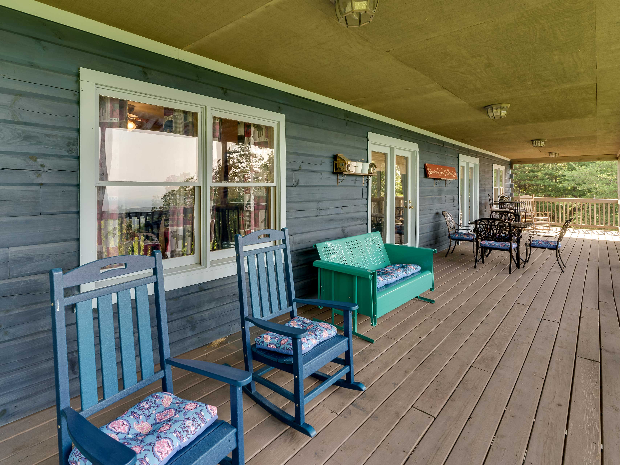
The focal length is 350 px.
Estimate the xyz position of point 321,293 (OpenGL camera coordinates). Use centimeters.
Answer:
(11, -60, -341)

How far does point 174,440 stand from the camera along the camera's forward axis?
1.22 metres

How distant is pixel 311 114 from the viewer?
12.4 ft

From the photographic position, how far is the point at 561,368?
8.12 ft

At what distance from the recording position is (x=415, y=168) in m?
5.96

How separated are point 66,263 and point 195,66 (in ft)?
5.61

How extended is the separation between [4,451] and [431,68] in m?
3.86

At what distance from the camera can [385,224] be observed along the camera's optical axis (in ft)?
17.5

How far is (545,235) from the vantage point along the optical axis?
863 cm

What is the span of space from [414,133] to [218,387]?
202 inches

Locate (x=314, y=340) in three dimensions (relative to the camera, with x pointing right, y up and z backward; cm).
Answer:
(3, -63, -203)

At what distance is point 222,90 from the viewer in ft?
9.55

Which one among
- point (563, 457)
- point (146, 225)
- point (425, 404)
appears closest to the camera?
point (563, 457)

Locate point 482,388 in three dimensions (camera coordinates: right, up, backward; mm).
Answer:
(1116, -1010, -2230)

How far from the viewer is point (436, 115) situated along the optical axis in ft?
16.3

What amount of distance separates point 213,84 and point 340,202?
2.01 meters

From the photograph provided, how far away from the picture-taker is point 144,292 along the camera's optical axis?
5.23 feet

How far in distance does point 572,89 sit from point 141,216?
4.37m

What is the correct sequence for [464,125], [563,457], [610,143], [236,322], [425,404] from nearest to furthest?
[563,457]
[425,404]
[236,322]
[464,125]
[610,143]

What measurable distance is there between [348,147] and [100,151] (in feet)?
9.33

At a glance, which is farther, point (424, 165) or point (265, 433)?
point (424, 165)

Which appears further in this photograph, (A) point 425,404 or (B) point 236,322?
(B) point 236,322

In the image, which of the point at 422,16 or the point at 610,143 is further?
the point at 610,143
